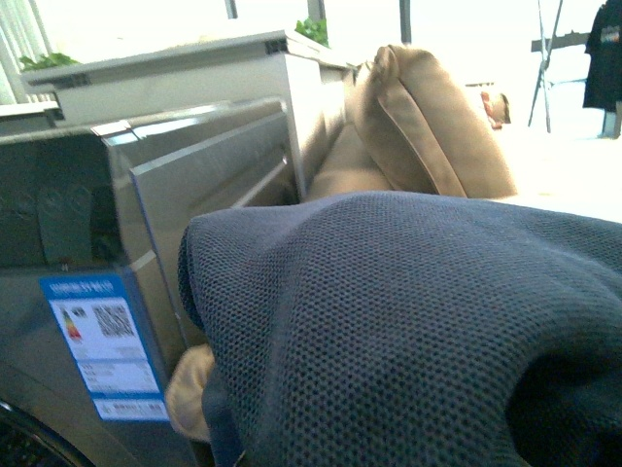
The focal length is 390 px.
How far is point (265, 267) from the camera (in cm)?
7.7
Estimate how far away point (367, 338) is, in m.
0.06
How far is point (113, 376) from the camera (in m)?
0.28
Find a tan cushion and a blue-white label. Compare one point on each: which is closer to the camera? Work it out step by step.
Tan cushion: at (422, 131), depth ~ 52.1 cm
Blue-white label: at (91, 310), depth ~ 26.5 cm
Compare the depths: 26.5 < 52.1
Closer: blue-white label
